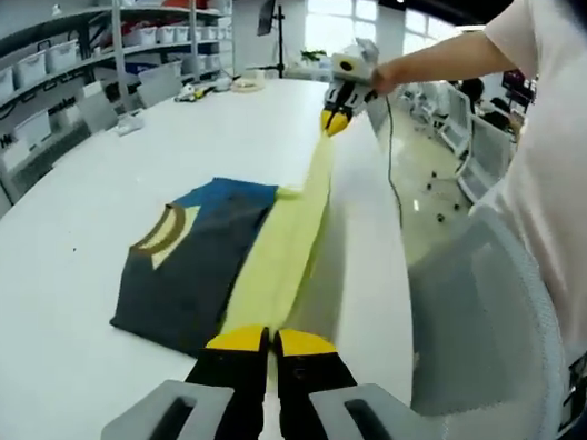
- Which one is more distant from the lens: the spot at pixel (297, 38) or the spot at pixel (112, 220)?
- Probably the spot at pixel (297, 38).
- Who is nearer to the camera, the spot at pixel (146, 57) or the spot at pixel (206, 318)?
- Should be the spot at pixel (206, 318).
- How long would a straight line from the spot at pixel (297, 38) to the spot at pixel (112, 220) be?
- Somewhere around 592.3 centimetres.
- Depth reading at the spot at pixel (172, 179)?
- Close to 49.0 centimetres.
- Between the spot at pixel (252, 239) and the spot at pixel (270, 150), which is further from where the shot was taken?
- My answer is the spot at pixel (270, 150).
